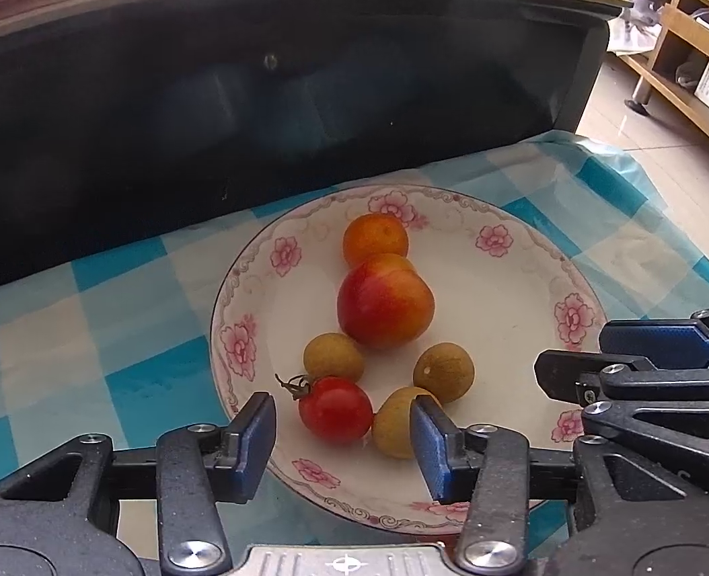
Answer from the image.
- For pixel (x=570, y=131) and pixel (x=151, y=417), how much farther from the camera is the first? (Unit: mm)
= 152
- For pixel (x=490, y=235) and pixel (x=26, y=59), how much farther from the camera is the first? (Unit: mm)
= 92
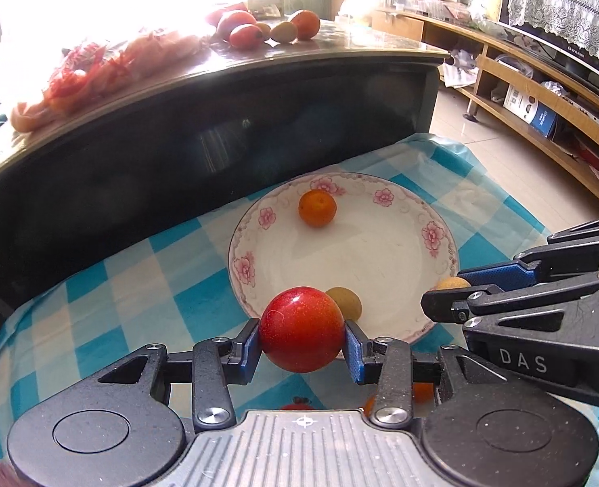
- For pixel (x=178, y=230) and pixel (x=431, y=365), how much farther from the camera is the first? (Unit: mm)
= 194
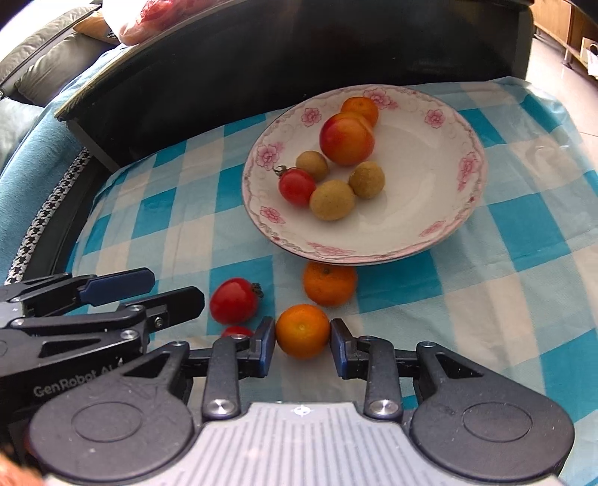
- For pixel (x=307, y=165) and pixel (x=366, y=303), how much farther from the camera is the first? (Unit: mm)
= 29
